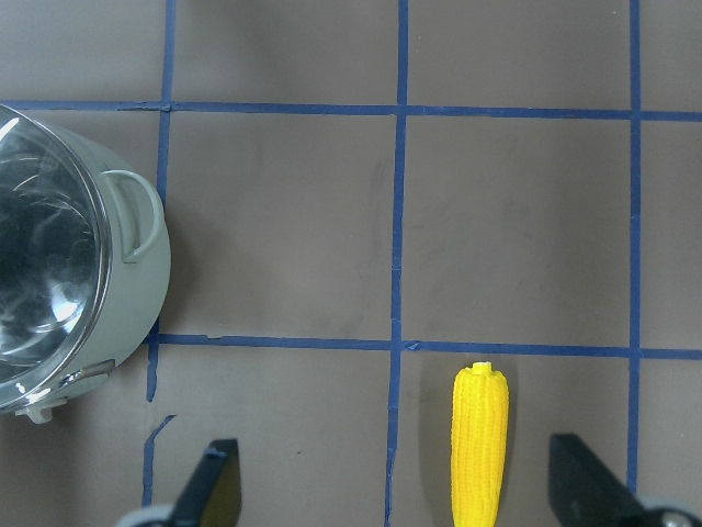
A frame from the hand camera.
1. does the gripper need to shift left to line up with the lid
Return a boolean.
True
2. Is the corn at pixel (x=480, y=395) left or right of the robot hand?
Right.
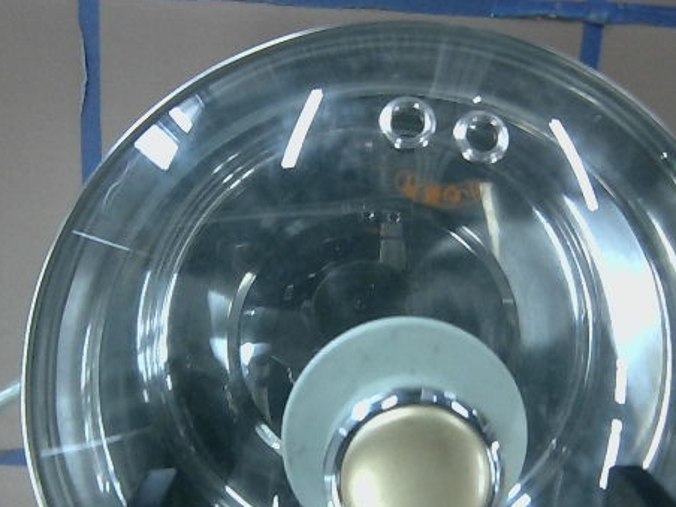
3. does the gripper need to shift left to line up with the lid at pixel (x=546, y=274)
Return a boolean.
False
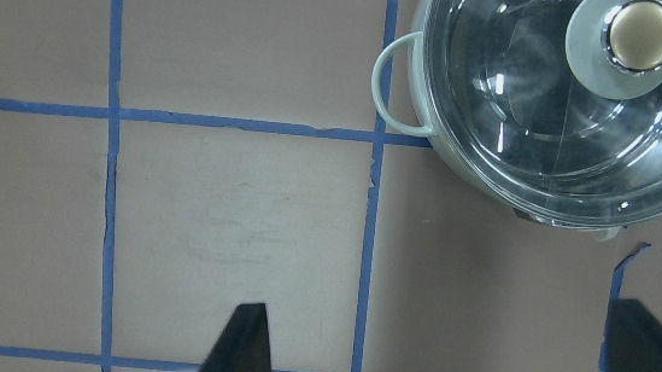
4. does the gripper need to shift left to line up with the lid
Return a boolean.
False
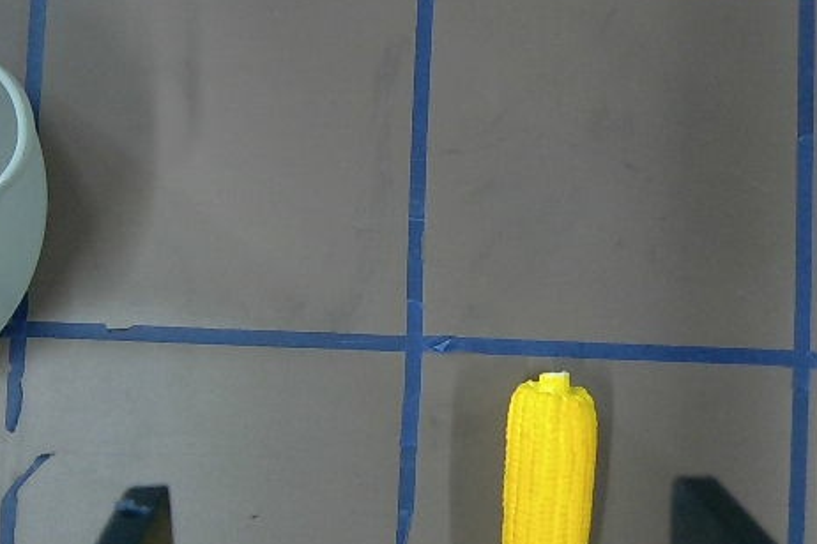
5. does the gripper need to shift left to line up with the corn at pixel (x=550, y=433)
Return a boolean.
False
